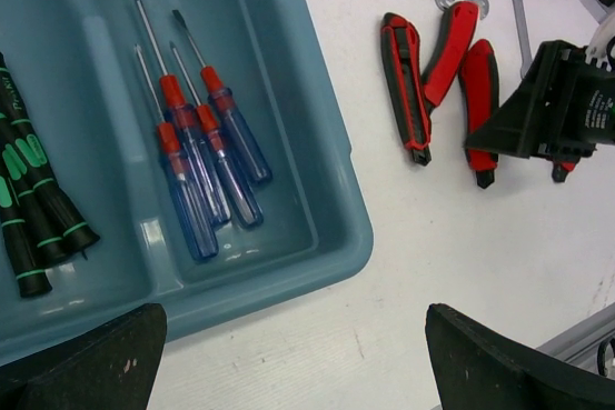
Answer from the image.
Pulling the black-and-green screwdriver located at (x=32, y=281) to centre it in the picture: is the trailing edge its left or right side?
Left

To put the blue screwdriver located at (x=255, y=163) on the opposite side of the black-and-green screwdriver located at (x=32, y=281) in the camera's view, should it be moved right or left?
Left

